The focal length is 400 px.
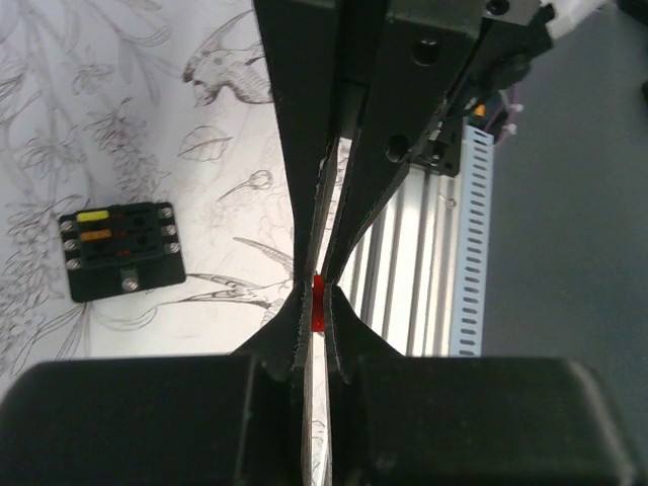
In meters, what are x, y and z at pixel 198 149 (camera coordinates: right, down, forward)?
(-0.114, -0.086, 0.358)

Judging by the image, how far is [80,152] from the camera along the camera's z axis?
0.325m

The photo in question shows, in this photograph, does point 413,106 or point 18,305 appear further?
point 18,305

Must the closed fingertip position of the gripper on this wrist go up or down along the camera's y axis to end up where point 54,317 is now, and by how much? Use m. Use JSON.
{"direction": "down", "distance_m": 0.038}

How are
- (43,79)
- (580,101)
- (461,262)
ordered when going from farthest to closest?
(580,101)
(461,262)
(43,79)

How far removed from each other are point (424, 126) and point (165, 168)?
286 mm

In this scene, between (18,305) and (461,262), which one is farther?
(461,262)

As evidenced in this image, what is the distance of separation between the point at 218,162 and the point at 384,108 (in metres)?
0.274

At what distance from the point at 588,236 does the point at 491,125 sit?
188 millimetres

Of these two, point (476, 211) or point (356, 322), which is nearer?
point (356, 322)

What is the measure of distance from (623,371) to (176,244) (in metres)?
0.528

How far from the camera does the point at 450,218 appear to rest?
430mm

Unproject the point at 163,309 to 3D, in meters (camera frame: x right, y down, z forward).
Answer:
(-0.133, 0.053, 0.325)

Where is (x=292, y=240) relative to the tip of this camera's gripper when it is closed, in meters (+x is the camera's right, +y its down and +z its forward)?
(-0.024, -0.022, 0.226)

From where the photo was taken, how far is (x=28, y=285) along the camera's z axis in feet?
0.976

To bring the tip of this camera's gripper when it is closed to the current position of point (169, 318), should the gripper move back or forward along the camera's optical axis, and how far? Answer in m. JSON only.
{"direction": "forward", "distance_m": 0.176}

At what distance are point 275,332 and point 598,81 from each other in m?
0.647

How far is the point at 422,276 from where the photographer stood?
1.339 feet

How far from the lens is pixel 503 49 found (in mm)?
328

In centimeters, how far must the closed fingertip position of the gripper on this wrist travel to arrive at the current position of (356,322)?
5.0

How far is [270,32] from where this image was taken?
0.343ft

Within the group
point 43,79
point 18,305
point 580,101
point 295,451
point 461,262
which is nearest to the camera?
point 295,451

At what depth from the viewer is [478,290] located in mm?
425

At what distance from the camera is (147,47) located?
35.8cm

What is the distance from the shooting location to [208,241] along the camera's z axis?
347 millimetres

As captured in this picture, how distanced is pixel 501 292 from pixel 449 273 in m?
0.071

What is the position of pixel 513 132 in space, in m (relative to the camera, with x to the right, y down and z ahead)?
(0.228, -0.135, 0.473)
